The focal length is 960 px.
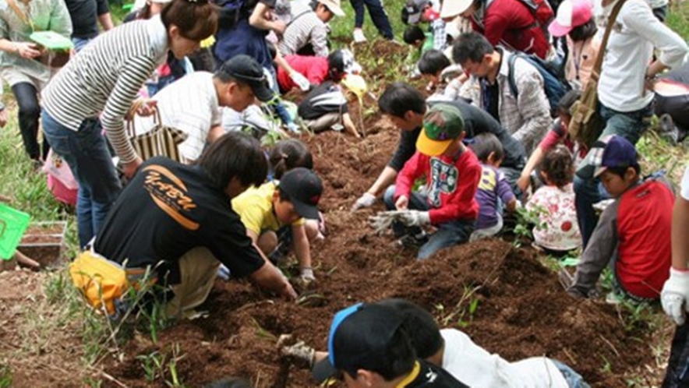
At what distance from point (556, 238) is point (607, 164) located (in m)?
1.21

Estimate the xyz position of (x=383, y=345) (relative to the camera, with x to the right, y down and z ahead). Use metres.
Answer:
(0.11, 0.44, 2.79)

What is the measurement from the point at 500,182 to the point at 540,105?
1012mm

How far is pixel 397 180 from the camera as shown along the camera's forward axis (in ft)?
19.5

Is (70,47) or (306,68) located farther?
(306,68)

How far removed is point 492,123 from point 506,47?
1.44m

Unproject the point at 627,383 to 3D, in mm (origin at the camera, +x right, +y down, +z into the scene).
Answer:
(1228, 823, 4160)

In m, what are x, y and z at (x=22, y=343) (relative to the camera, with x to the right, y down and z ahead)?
(-1.51, 0.70, 4.51)

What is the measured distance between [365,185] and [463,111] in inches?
40.6

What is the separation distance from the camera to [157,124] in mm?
5430

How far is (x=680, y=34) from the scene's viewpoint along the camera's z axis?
10578 mm

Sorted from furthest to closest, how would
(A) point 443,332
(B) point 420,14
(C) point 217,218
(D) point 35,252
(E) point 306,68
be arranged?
(B) point 420,14
(E) point 306,68
(D) point 35,252
(C) point 217,218
(A) point 443,332

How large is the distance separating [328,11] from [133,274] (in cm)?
595

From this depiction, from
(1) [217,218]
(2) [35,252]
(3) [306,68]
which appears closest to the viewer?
(1) [217,218]

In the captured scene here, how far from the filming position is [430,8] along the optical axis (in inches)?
408

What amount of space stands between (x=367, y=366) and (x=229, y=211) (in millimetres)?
1581

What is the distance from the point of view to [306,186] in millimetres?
4664

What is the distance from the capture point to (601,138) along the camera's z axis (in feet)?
16.0

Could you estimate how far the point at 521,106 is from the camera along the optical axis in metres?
6.55

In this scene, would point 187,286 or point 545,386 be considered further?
point 187,286

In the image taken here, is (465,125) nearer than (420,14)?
Yes

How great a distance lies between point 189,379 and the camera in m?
4.01

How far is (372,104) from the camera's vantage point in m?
8.67
